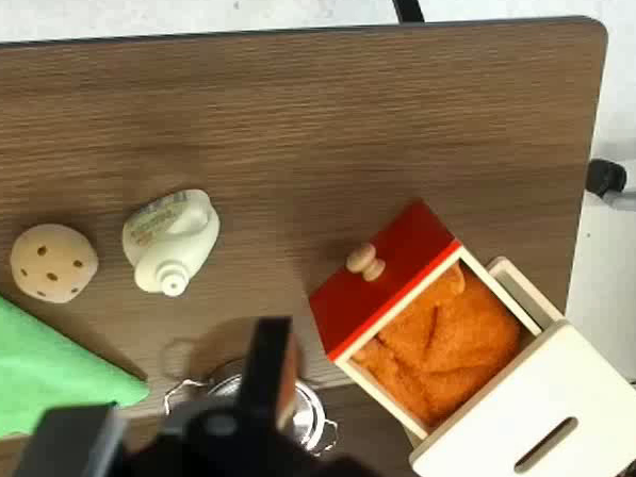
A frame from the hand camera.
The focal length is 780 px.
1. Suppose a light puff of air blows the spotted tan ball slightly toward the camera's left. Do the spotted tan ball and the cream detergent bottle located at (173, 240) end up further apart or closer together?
Further apart
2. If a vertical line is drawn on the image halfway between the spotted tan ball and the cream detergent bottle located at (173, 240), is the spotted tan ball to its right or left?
Left
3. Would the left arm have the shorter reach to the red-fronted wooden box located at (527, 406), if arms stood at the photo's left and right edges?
No
